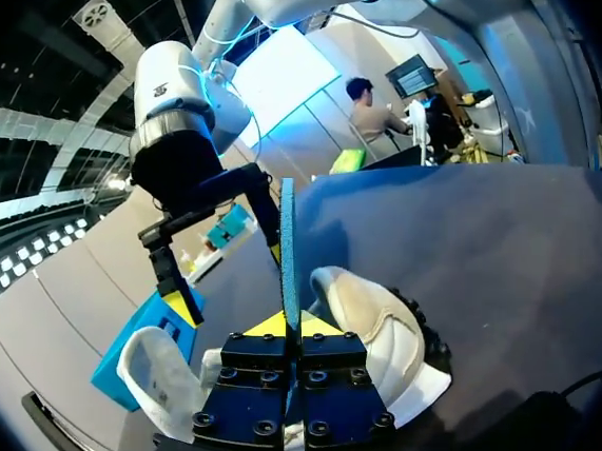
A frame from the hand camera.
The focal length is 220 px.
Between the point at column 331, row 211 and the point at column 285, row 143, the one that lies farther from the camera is the point at column 285, row 143.
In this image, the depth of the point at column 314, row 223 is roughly 554mm.
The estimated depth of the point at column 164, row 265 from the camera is 167mm.
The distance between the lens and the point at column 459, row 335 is 128mm.
